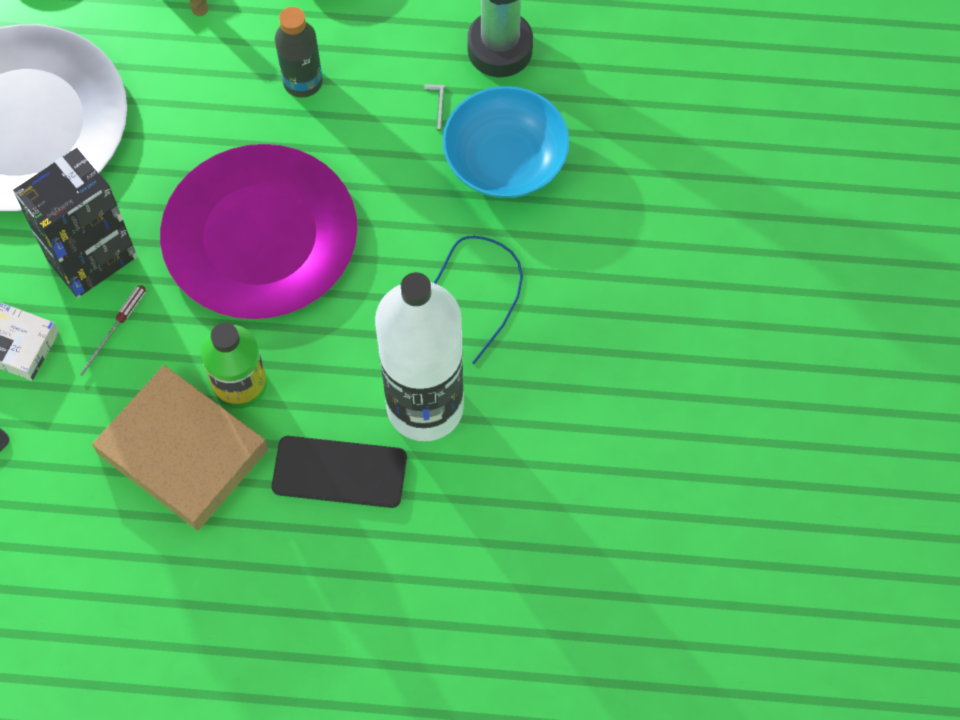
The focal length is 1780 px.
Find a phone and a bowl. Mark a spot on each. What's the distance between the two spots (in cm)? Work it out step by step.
Phone: at (339, 471), depth: about 198.6 cm
Bowl: at (505, 142), depth: about 216.0 cm
Gap in the image plane: about 43.2 cm
Depth gap = 216.0 - 198.6 = 17.4 cm
Straight-line distance = sqrt(gap in the image plane^2 + depth gap^2) = sqrt(43.2^2 + 17.4^2) = 46.6 cm
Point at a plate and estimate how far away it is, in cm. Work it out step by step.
Location: (258, 231)
Edges: (160, 231), (356, 231)
Size in pixels = 356 - 160 = 196 px
Actual size: about 23.2 cm
Distance from the camera = focal length * actual size / size in pixels = 1780 * 23.2 / 196 = 210.7 cm
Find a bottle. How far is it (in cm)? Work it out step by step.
Location: (234, 365)
Edges: (207, 374), (260, 356)
Size in pixels = sqrt((260 - 207)^2 + (374 - 356)^2) = 56 px
Actual size: about 6.1 cm
Distance from the camera = focal length * actual size / size in pixels = 1780 * 6.1 / 56 = 193.9 cm
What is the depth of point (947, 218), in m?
2.12
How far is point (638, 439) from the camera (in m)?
2.01
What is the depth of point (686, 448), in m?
2.00
